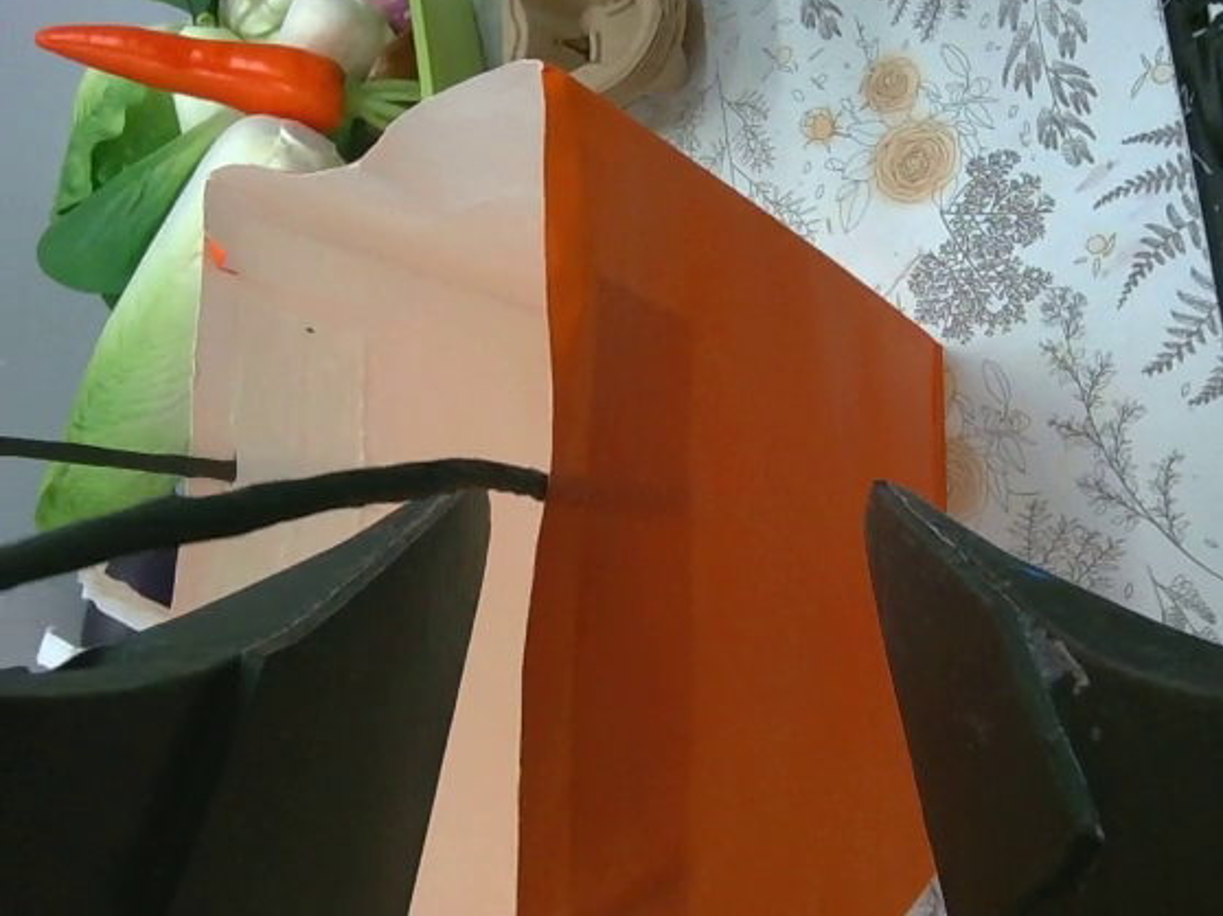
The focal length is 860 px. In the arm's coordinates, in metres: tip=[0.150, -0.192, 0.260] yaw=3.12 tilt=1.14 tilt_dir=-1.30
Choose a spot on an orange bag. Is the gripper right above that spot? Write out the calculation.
Orange bag: pixel (669, 640)
Where the gripper would land: (992, 536)
Error right in the picture ≈ -0.014 m
Error up in the picture ≈ -0.026 m
Picture right, in the arm's axes = (cos(yaw), sin(yaw)) = (cos(3.12), sin(3.12)) = (-1.000, 0.022)
Picture up, in the arm's axes = (-sin(yaw), cos(yaw)) = (-0.022, -1.000)
Move = error right * picture right + error up * picture up = -0.014 * (-1.000, 0.022) + (-0.026) * (-0.022, -1.000) = (0.015, 0.026) m
Target = tip + move = (0.150, -0.192) + (0.015, 0.026) = (0.165, -0.166) m
Distance to move = sqrt(0.015^2 + 0.026^2) = 0.030 m
Lined up (within 0.02 m)? 0.030 >= 0.02, so no
